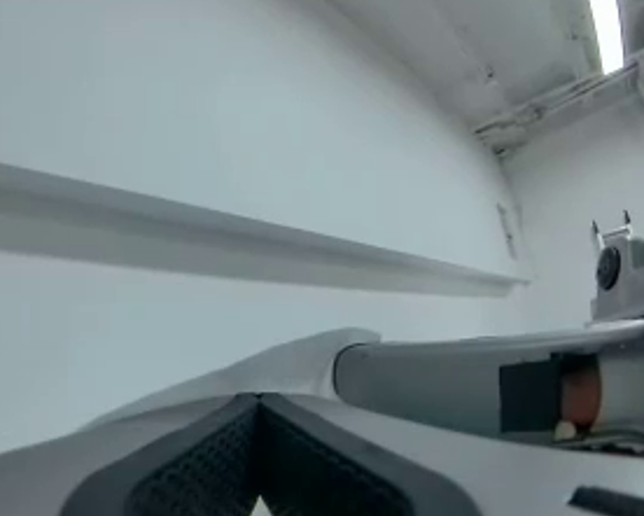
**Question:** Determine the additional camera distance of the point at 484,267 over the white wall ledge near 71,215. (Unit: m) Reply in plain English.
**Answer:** The range offset of the point at 484,267 beyond the white wall ledge near 71,215 is 1.79 m.

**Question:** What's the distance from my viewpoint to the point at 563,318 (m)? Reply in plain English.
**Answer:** The camera is separated from the point at 563,318 by 3.46 m.

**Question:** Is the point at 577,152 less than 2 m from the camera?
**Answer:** Nope

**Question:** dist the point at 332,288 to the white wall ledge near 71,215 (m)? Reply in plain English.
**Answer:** The point at 332,288 and the white wall ledge near 71,215 sit about 1.03 m from each other.

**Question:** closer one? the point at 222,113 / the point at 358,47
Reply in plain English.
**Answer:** Of the point at 222,113 and the point at 358,47, the one in front from the camera's view is the point at 222,113.

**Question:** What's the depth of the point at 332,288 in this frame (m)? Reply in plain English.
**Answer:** Relative to the camera, the point at 332,288 sits at a depth of 1.50 m.

